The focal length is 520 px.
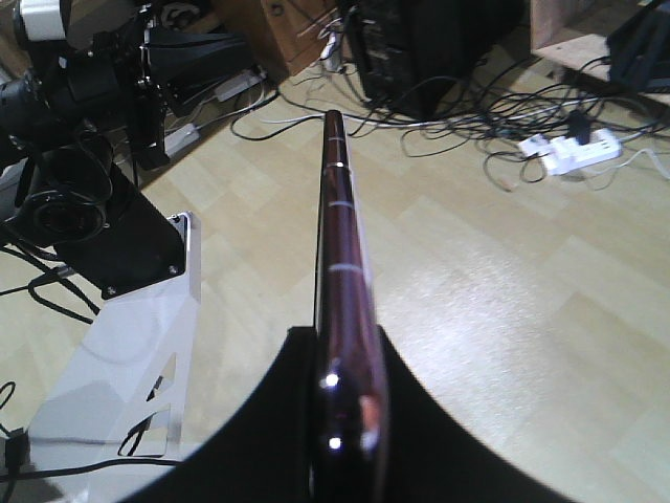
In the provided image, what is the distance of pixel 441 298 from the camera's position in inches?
50.52

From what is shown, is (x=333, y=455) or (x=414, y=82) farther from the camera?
(x=414, y=82)

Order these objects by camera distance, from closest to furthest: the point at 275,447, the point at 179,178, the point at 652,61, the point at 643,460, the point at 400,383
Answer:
the point at 275,447 < the point at 400,383 < the point at 643,460 < the point at 652,61 < the point at 179,178

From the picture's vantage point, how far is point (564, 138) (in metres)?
1.436

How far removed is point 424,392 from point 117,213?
15.72 inches

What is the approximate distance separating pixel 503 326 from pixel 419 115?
754mm

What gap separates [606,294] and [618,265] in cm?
8.5

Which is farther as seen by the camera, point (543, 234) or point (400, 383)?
point (543, 234)

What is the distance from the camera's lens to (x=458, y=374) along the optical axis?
1.163 m

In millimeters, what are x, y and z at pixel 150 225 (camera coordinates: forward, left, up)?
(471, 172, 10)

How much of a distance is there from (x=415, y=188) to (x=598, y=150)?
19.17 inches

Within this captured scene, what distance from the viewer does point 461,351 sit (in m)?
1.191

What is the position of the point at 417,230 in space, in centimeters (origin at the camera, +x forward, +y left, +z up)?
(142.2, -21.3, 1.9)

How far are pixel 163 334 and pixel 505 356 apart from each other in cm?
84.2

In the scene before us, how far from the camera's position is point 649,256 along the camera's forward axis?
1.208m

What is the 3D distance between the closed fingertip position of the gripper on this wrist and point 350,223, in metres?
0.038

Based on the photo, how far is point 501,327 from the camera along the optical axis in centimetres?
120.1

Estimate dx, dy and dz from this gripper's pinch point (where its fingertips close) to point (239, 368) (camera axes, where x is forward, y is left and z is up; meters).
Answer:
(1.195, 0.254, -0.303)

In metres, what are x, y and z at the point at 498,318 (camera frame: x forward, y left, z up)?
(1.216, -0.370, -0.189)

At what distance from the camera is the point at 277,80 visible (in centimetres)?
202.9

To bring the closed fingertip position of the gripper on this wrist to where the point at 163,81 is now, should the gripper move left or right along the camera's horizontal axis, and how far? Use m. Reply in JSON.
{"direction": "left", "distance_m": 0.127}

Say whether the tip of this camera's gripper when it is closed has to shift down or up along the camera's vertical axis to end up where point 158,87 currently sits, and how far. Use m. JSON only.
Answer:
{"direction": "up", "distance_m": 0.138}

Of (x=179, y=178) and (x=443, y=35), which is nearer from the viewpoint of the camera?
(x=443, y=35)

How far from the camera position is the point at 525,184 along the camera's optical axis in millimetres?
1416

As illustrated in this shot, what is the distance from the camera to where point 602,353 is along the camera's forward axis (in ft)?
3.643

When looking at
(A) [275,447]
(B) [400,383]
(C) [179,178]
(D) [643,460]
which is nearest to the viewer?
(A) [275,447]

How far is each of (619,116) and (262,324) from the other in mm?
1134
